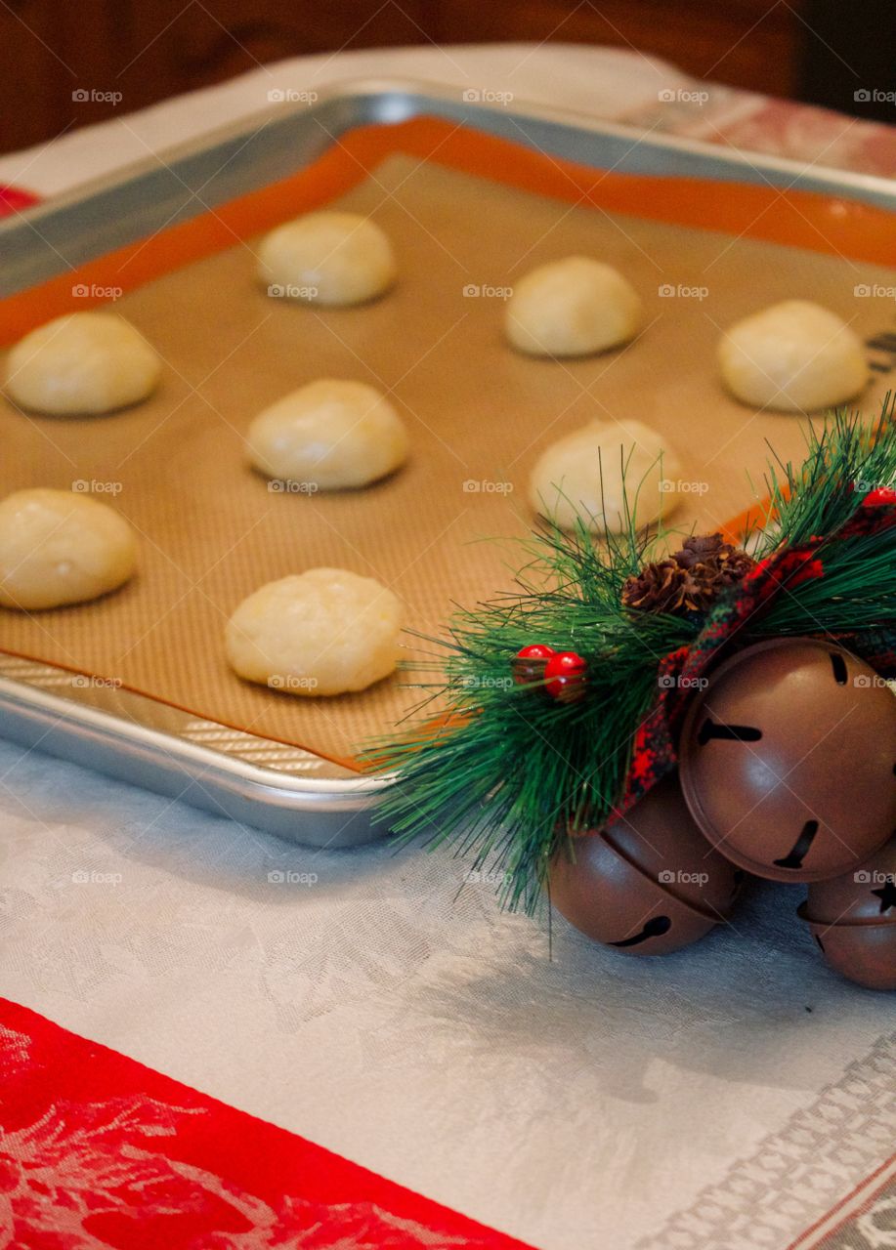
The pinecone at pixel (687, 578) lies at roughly 21.0 in from the camera.
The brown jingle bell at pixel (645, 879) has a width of 1.8 in.
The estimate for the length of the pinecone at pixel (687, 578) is 1.3 in.
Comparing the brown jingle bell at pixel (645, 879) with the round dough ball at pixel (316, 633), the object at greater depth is the round dough ball.
